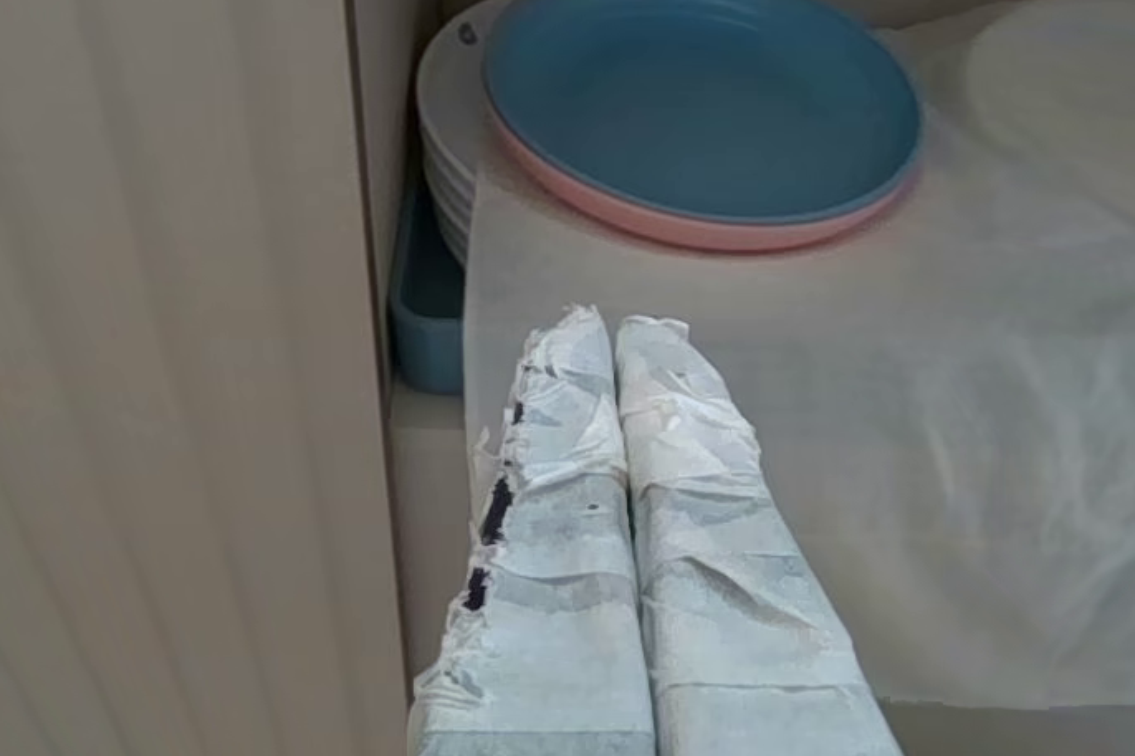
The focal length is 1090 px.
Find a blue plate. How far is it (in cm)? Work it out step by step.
Location: (685, 80)
Endpoints: (487, 49), (918, 136)
Size in pixels = √((918 - 487)² + (136 - 49)²) = 440 px
True size ≈ 19.0 cm
Depth = focal length · true size / size in pixels = 1090 · 19.0 / 440 = 47.1 cm
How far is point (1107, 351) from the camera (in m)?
0.42
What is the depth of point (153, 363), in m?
0.38
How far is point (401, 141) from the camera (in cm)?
44.0
